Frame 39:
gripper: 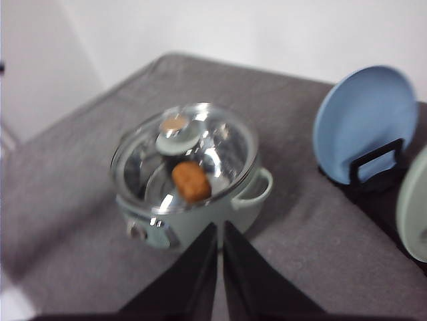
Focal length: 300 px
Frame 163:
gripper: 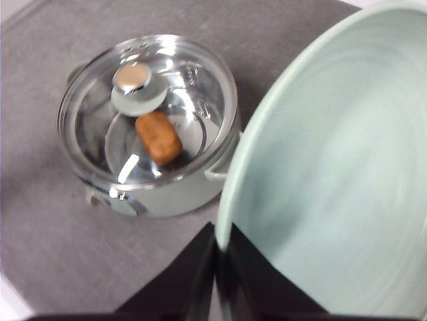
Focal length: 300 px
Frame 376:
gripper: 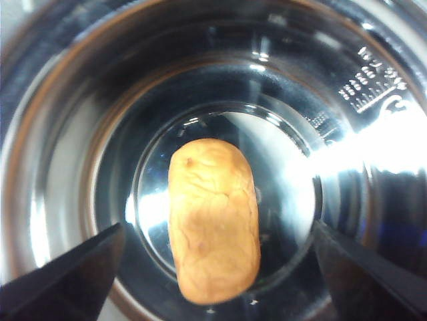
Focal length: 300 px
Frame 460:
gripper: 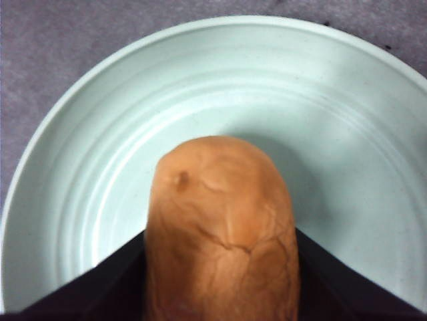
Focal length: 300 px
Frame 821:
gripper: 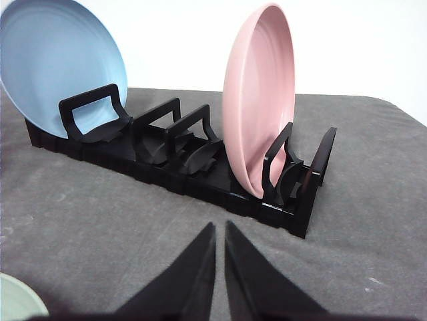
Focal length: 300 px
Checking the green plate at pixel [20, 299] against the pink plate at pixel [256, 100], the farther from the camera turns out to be the pink plate.
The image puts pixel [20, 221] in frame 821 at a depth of 31 cm.
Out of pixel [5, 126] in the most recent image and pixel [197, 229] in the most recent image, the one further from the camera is pixel [5, 126] in the most recent image.
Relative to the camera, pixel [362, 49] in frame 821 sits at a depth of 67 cm.
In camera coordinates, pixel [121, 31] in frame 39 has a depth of 122 cm.
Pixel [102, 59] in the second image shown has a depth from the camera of 44 cm.
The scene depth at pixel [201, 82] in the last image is 71 cm.
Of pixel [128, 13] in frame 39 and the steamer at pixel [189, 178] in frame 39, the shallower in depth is the steamer at pixel [189, 178] in frame 39.
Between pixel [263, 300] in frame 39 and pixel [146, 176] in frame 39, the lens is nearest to pixel [263, 300] in frame 39.
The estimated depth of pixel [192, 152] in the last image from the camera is 42 cm.
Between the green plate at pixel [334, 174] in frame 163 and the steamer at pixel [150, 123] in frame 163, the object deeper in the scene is the steamer.
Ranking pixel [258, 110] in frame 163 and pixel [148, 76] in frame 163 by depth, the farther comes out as pixel [148, 76] in frame 163.
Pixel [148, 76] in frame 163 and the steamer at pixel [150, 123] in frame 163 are 10 cm apart.
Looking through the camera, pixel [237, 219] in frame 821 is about 33 cm away.
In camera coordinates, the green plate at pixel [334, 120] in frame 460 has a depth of 12 cm.
